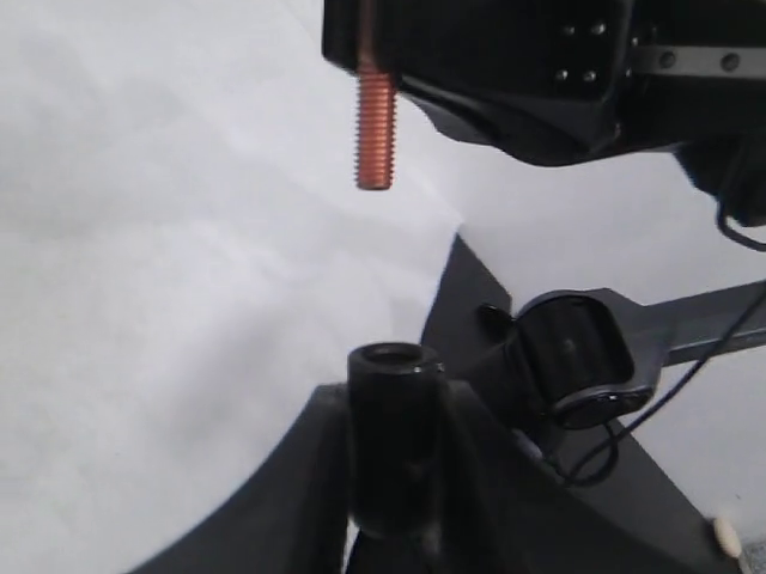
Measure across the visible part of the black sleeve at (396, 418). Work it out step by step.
True size ≈ 3.5 cm
Endpoints: (396, 342), (396, 535)
Size in pixels = 535 - 342 = 193 px
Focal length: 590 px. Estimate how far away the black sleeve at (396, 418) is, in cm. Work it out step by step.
Distance = focal length × true size / size in pixels = 590 × 3.5 / 193 = 10.7 cm
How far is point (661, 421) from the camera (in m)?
0.829
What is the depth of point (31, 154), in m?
0.352
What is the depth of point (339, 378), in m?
0.447
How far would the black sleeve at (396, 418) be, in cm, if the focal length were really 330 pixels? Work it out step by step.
Distance = focal length × true size / size in pixels = 330 × 3.5 / 193 = 6.0 cm
